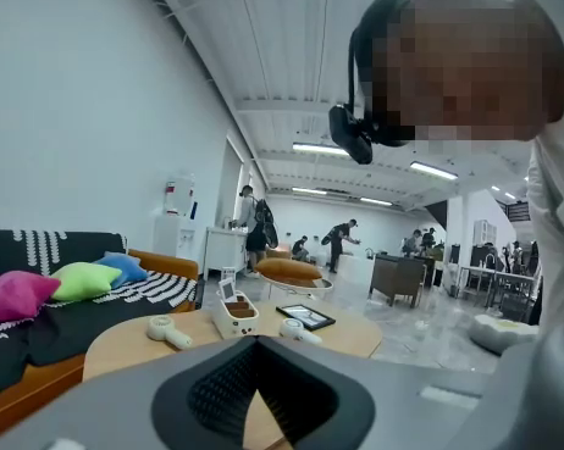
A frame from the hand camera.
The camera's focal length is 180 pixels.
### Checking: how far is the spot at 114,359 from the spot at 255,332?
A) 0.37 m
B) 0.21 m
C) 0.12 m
A

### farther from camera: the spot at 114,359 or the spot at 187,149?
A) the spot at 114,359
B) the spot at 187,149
B

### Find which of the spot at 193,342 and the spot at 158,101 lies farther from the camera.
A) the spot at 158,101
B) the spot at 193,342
A

